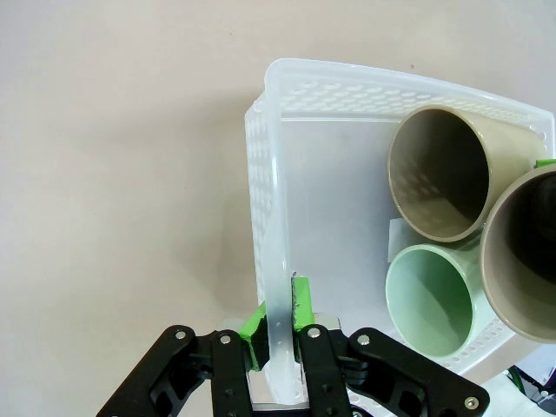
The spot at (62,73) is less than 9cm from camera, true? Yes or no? no
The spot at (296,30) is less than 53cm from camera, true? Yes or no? yes
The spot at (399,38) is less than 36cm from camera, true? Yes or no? yes
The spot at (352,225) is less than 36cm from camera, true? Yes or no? yes
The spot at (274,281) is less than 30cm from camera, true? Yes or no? yes
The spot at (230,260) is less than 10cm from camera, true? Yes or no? no
